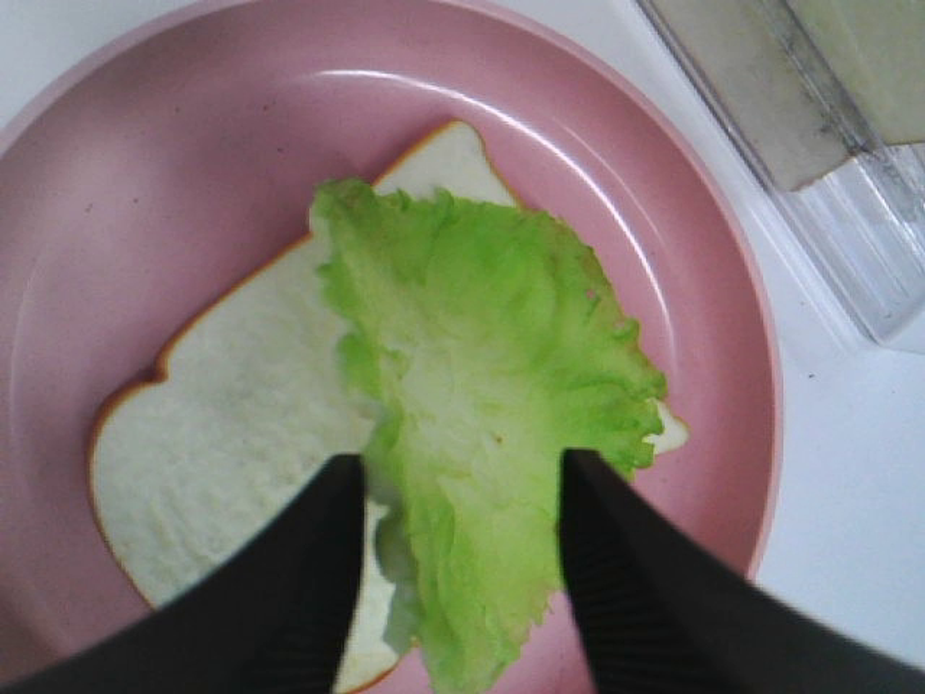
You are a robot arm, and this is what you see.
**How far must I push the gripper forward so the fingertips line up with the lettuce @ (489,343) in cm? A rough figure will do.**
Approx. 7 centimetres.

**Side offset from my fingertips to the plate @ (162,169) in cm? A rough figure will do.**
7 centimetres left.

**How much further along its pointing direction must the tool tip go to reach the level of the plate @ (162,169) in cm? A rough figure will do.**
Approx. 8 centimetres.

